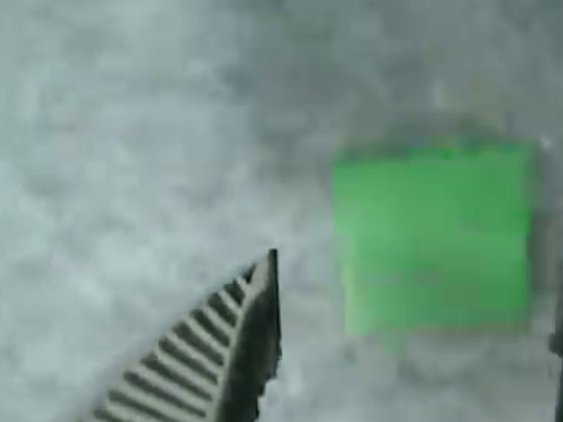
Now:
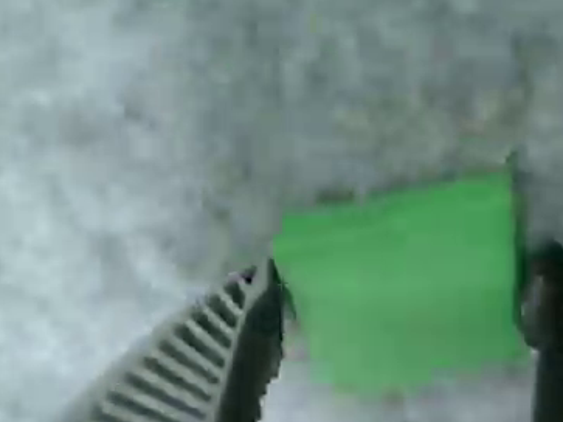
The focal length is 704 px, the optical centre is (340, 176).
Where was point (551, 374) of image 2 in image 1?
on the gripper
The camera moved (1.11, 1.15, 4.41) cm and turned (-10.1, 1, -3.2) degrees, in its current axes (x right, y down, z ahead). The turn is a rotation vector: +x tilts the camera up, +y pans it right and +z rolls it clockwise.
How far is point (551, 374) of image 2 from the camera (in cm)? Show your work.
In image 1: it moves with the camera, so can't triangulate
Depth by eye ≈ 9.2 cm
